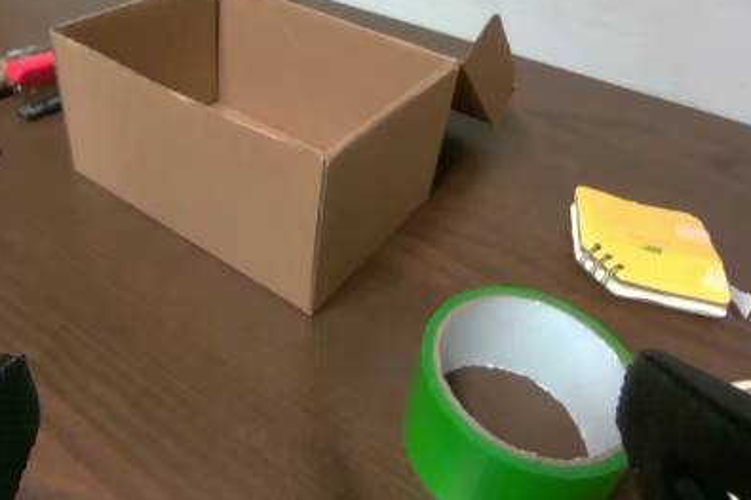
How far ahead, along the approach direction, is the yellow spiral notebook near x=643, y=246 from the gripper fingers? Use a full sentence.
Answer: Projected onto the approach axis, the distance from the fingertips to the yellow spiral notebook near x=643, y=246 comes to 9 inches.
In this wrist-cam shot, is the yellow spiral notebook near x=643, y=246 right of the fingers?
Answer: Yes.
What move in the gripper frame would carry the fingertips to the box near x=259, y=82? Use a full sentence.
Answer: Measured from the fingertips in the gripper frame, the box near x=259, y=82 lies 2 inches left, 2 inches down and 14 inches forward.
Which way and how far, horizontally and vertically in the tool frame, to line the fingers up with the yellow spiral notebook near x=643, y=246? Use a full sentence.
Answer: The alignment correction needed for the yellow spiral notebook near x=643, y=246 in the gripper's frame is 7 inches right and 4 inches down.
